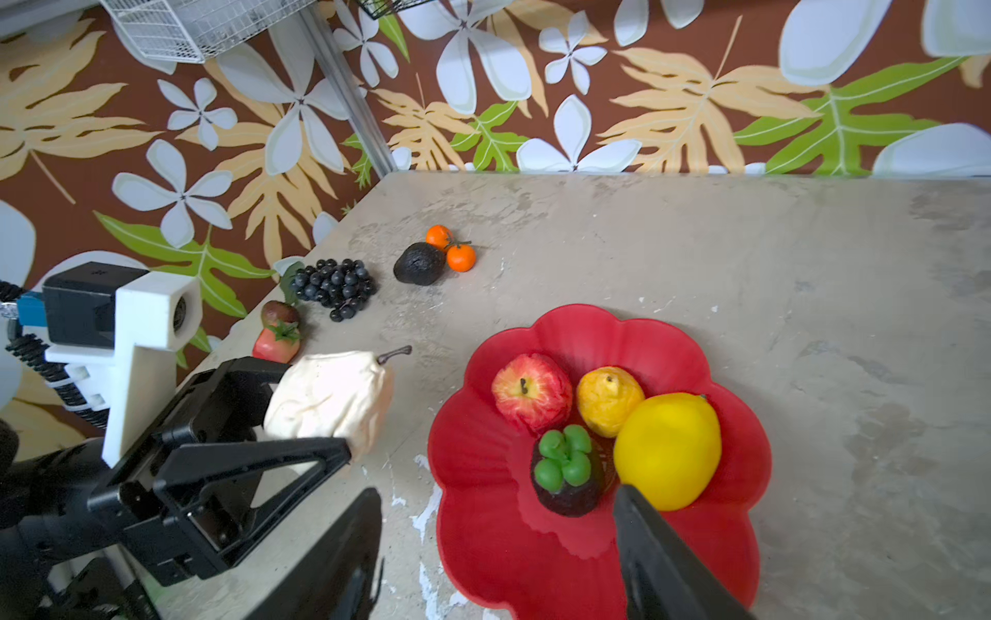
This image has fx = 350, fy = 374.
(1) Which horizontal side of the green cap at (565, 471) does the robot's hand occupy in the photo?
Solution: left
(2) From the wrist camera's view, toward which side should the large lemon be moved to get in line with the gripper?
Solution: left
